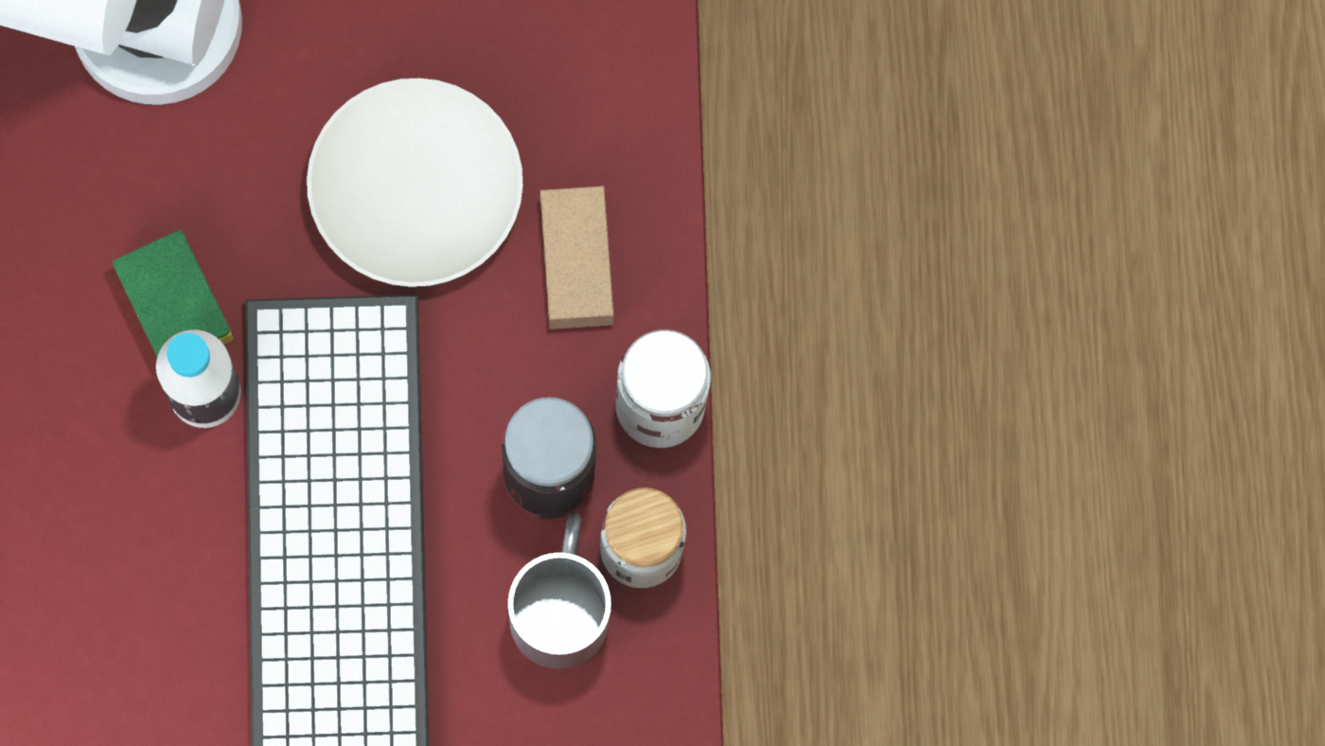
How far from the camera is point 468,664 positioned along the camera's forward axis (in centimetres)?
272.9

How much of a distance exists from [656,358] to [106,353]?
0.429 m

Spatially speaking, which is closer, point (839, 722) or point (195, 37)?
point (195, 37)

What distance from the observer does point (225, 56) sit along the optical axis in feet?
9.164

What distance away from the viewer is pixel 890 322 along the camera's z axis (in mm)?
3693

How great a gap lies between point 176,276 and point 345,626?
0.958ft

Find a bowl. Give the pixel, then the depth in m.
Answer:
(415, 182), 2.802 m

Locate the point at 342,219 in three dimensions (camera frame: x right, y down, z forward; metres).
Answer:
(-0.242, -0.116, 2.784)

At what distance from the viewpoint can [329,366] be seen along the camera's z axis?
275.7cm

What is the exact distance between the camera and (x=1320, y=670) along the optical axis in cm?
363.1

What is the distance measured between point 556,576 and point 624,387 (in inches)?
6.64

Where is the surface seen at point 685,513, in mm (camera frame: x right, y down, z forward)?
(17, 105, 2758)

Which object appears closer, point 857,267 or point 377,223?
point 377,223

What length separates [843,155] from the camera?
3.729m

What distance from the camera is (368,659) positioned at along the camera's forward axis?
271.1 centimetres

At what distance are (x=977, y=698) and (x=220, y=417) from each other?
1.117 m

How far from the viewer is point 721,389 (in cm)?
367.4
